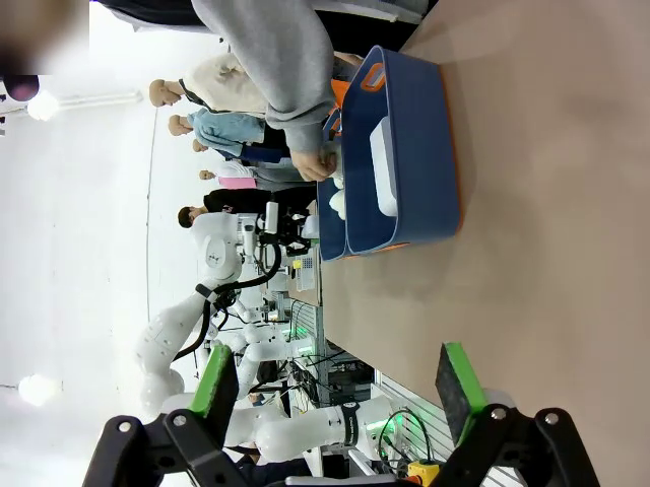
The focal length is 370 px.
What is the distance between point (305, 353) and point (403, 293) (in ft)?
5.01

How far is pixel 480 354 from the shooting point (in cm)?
39.9

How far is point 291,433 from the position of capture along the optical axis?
2.827 ft

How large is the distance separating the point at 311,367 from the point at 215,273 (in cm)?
130.4

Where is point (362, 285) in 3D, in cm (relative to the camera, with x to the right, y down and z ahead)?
(8.1, 7.9, 81.8)

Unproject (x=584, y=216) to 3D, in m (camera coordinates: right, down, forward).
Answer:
(0.218, -0.028, 0.256)

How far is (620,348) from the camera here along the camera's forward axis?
21.4 cm

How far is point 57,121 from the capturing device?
11.872 ft

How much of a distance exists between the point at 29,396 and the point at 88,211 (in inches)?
104.71

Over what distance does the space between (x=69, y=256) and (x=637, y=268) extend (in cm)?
493.6

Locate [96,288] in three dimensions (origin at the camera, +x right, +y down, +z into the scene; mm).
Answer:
(-2839, 475, 3938)

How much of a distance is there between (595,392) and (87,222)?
4839 mm

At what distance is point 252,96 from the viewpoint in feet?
6.01

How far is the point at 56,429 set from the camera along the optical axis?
3.60m

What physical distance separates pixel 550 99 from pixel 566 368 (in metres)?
0.25

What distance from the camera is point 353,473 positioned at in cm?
113.5

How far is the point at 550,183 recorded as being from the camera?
0.29 meters

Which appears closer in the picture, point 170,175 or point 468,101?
point 468,101

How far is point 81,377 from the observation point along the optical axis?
3.83 metres

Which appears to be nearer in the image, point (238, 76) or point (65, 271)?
point (238, 76)

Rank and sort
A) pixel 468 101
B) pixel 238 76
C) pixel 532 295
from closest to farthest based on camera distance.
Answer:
1. pixel 532 295
2. pixel 468 101
3. pixel 238 76

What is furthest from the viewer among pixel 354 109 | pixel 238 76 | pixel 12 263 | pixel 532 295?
pixel 12 263

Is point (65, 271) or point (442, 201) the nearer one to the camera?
point (442, 201)
